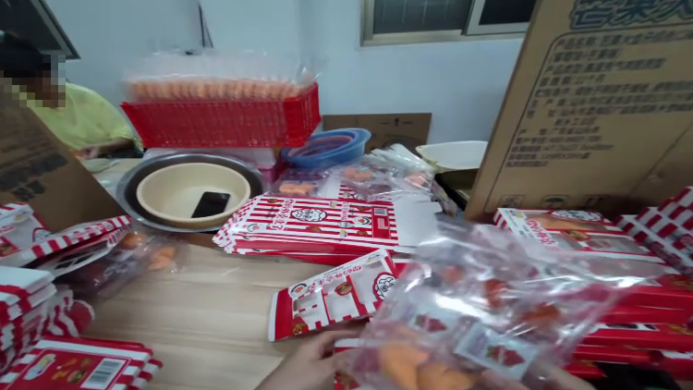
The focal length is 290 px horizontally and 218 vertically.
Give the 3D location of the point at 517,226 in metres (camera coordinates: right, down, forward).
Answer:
(0.221, 0.056, 0.388)

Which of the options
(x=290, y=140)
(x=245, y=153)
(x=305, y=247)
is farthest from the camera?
(x=245, y=153)

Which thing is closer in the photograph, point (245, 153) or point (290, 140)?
point (290, 140)

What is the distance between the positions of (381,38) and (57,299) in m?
2.055

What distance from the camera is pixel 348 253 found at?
0.566m

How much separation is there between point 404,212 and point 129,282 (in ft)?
2.064

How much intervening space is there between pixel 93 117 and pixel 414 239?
147.8 centimetres

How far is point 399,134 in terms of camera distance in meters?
1.884

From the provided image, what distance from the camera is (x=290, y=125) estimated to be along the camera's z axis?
76.4 centimetres

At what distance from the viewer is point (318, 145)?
111.2cm

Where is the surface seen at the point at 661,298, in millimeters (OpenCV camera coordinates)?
(289, 126, 265)

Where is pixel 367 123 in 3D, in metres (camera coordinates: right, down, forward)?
(0.134, -0.605, 2.092)

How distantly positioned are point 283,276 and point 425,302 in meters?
0.412

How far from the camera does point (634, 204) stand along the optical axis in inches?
17.40

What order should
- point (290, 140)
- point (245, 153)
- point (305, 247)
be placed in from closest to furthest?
point (305, 247) < point (290, 140) < point (245, 153)

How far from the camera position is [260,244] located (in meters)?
0.559

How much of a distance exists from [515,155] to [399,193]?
393 mm

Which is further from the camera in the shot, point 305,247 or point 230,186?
point 230,186

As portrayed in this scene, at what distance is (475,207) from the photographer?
468mm

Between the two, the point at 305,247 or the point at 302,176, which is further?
the point at 302,176

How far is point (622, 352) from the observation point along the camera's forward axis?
0.297 metres

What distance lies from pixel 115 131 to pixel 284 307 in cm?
151.1

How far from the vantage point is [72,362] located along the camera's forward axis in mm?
286
